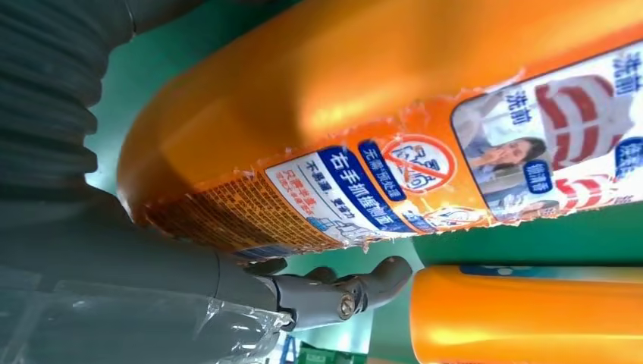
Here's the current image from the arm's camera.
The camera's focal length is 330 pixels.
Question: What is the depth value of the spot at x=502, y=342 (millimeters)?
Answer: About 201 mm from the camera.

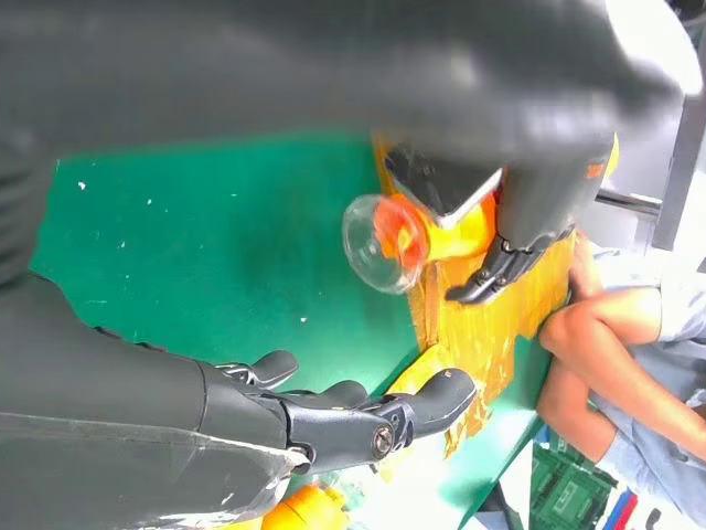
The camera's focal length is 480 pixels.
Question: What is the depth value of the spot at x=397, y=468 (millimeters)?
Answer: About 518 mm from the camera.

